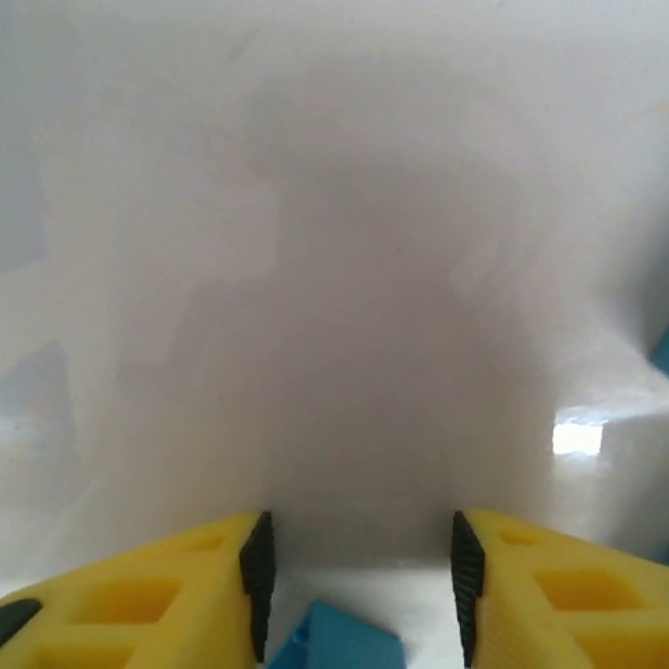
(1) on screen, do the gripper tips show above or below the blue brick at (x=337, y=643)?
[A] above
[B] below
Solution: A
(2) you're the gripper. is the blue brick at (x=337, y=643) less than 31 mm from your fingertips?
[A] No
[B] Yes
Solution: B
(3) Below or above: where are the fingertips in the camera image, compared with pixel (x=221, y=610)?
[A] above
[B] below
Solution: A
